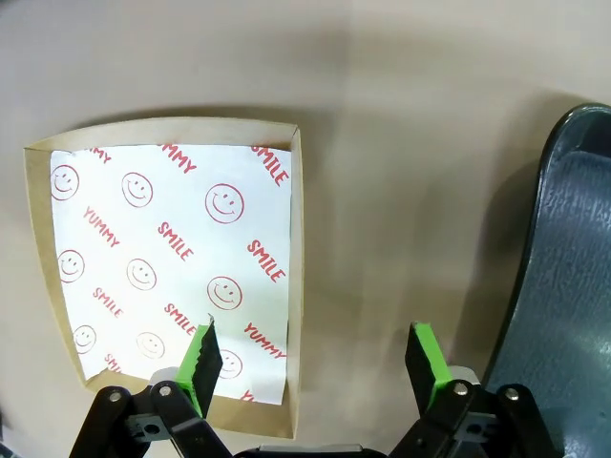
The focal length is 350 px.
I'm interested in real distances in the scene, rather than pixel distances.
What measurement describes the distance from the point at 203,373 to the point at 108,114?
0.395 ft

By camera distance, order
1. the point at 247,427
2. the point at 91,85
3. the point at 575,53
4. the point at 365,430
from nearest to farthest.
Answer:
the point at 575,53 < the point at 91,85 < the point at 247,427 < the point at 365,430

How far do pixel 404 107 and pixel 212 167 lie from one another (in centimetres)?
8.0

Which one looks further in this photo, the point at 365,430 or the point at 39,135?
the point at 365,430

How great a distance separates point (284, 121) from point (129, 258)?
0.326 feet

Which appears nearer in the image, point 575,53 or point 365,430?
point 575,53

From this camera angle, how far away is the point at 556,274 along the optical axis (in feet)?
0.440

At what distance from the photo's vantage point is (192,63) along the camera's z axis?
125 mm

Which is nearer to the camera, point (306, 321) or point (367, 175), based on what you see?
point (367, 175)

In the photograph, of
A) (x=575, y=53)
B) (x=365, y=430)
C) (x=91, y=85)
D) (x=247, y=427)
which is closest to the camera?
(x=575, y=53)

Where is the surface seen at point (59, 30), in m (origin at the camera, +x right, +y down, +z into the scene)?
(-0.126, -0.104, 0.118)

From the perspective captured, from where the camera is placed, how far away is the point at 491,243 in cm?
13.8

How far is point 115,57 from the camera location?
0.404 ft

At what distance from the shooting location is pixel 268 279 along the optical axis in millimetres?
151

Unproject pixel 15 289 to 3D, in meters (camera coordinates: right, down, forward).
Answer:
(-0.210, 0.038, 0.182)

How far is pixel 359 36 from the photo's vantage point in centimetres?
11.7

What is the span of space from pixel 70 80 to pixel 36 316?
16.4 centimetres

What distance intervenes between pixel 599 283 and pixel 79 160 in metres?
0.267

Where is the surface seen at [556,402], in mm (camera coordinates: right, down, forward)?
(152, 103, 159)

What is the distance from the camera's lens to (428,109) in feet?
0.404

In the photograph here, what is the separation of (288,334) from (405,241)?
6.9cm

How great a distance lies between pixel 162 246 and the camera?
0.151 m

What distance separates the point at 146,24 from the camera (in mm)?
118
